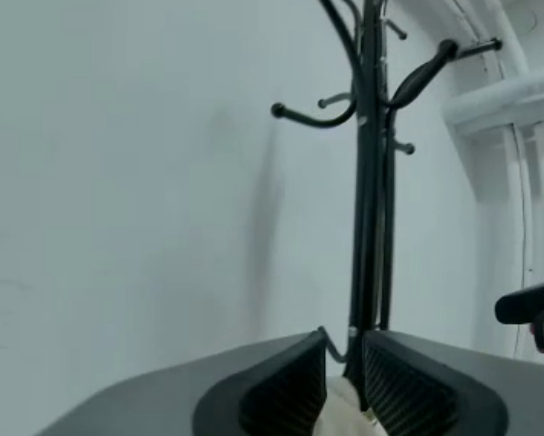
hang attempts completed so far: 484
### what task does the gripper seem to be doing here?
It might be hanging something on the coat rack or taking something off it, but the photo doesn't make it certain.

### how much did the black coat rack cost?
can't tell from a photo

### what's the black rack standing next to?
a white wall

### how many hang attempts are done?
484 attempts

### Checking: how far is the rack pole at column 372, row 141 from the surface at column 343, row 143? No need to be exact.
From the rack pole at column 372, row 141 to the surface at column 343, row 143 it is 538 millimetres.

